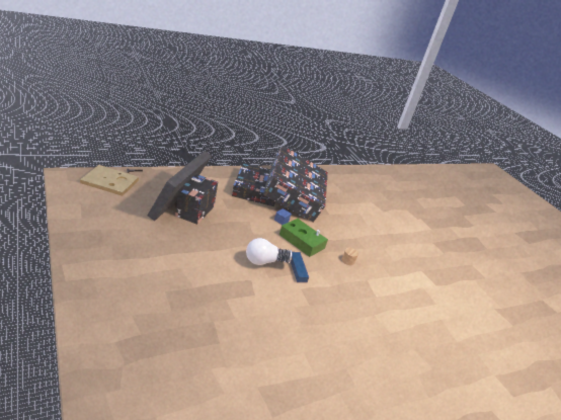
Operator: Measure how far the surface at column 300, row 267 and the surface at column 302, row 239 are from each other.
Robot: Approx. 3in
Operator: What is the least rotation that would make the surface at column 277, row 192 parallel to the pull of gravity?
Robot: Approx. 0°
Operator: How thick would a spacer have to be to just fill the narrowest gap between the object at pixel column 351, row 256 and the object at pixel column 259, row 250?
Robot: Approx. 4in
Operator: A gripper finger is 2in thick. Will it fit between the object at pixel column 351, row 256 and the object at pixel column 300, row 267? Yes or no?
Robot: Yes
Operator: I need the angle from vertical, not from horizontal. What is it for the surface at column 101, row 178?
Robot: Approx. 90°
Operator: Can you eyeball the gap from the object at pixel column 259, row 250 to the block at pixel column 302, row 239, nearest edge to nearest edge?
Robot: Approx. 2in
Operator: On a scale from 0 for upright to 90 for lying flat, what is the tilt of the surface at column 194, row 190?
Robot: Approx. 89°
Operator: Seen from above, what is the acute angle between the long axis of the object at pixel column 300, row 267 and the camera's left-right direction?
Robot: Approx. 79°
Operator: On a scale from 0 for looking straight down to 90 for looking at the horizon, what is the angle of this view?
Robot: Approx. 58°
